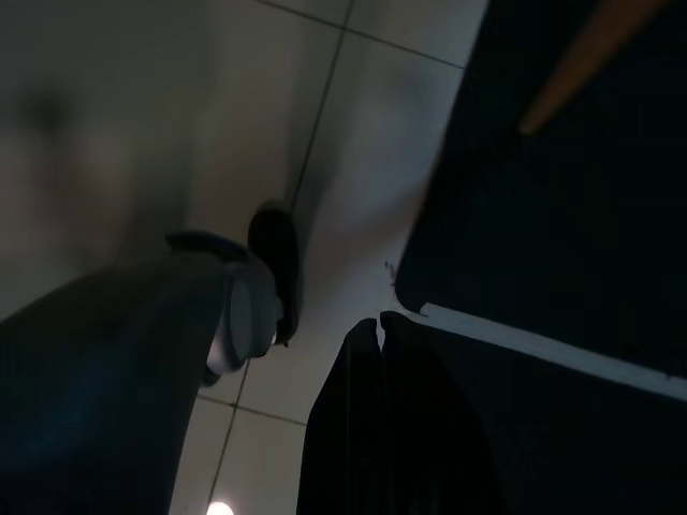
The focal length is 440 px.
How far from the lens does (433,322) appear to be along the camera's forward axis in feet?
1.976

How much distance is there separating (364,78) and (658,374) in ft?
1.933

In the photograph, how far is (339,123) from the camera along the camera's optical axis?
578 mm

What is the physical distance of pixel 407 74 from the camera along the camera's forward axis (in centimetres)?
57.2

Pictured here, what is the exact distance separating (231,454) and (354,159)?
0.454 meters

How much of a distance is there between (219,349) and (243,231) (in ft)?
1.117

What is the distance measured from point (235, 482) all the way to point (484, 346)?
0.409 metres

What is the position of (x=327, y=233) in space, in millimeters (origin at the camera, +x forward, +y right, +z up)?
(595, -22, 26)

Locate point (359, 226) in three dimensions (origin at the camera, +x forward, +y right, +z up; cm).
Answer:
(59.6, 2.1, 3.5)

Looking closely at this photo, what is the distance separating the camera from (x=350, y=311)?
1.995ft

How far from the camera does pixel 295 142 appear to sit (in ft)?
1.900

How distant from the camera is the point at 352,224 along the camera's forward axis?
1.952 ft

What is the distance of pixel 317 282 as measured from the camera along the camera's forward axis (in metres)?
0.602

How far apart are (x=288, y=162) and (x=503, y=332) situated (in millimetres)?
379

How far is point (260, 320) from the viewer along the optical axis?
1.095 feet

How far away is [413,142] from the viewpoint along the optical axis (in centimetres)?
58.3

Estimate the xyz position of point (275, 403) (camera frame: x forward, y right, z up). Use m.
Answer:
(0.616, -0.097, -0.215)

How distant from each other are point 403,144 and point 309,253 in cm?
19.4
